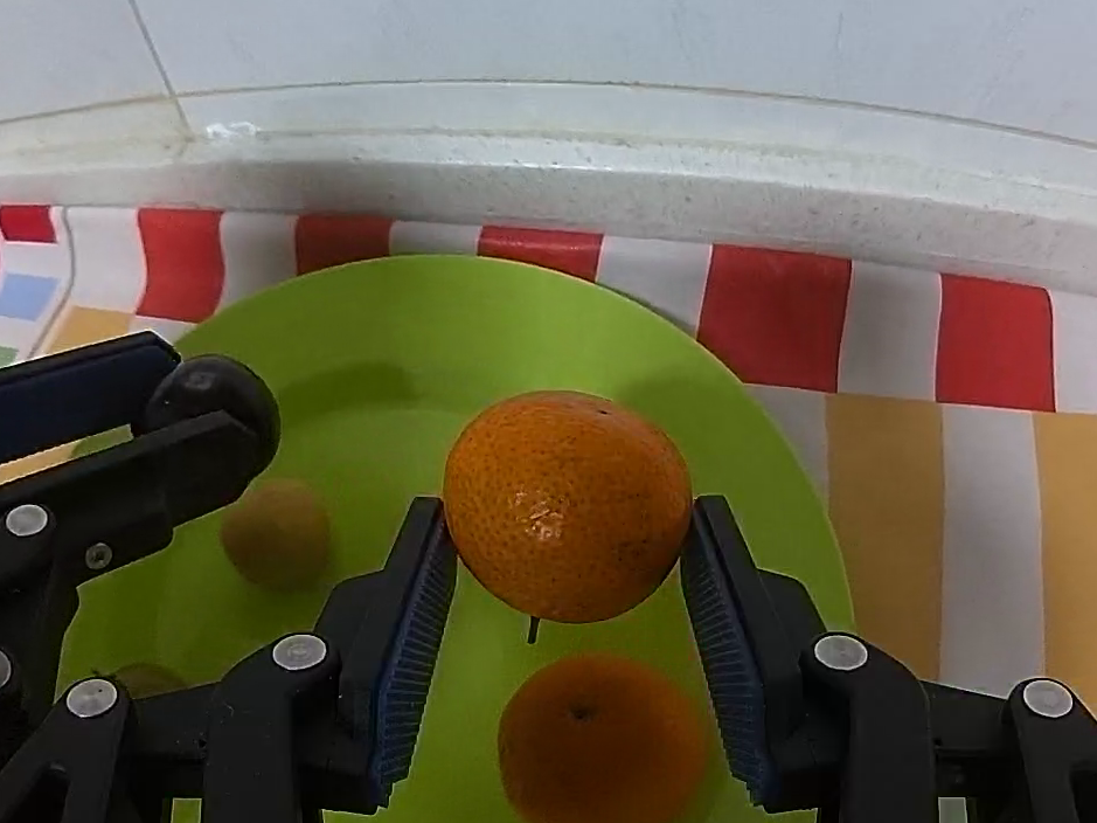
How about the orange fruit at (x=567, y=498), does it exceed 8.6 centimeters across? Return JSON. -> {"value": false}
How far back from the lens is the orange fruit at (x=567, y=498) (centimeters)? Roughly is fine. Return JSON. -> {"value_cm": 10}
